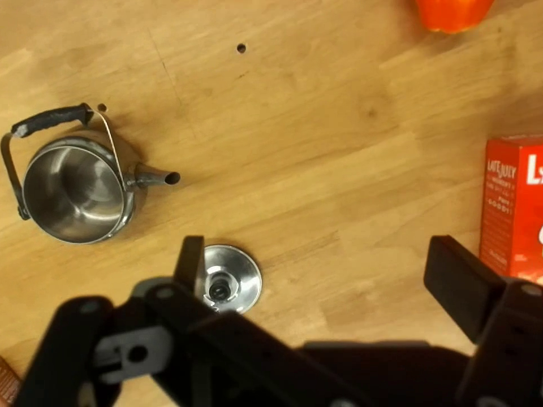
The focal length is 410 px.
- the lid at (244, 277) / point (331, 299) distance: 0.110 metres.
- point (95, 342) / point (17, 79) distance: 0.427 metres.
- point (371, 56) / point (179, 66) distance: 0.195 metres.
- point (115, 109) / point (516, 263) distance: 0.435 metres.
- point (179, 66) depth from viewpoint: 0.420 metres.
